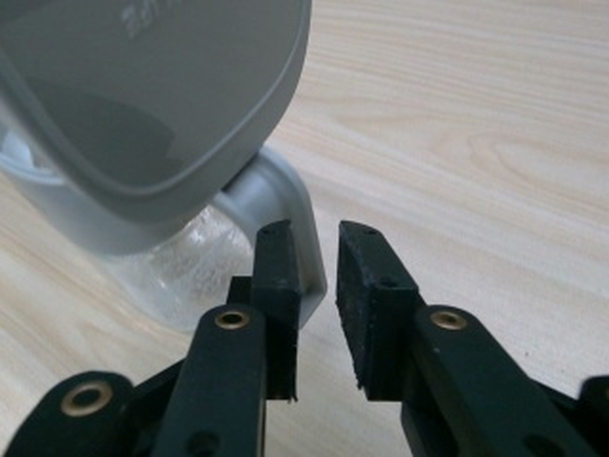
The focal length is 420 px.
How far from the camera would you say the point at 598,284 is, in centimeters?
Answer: 18.4 cm
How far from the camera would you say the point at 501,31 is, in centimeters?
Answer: 29.5 cm
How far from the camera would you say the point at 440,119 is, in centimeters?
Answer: 25.0 cm
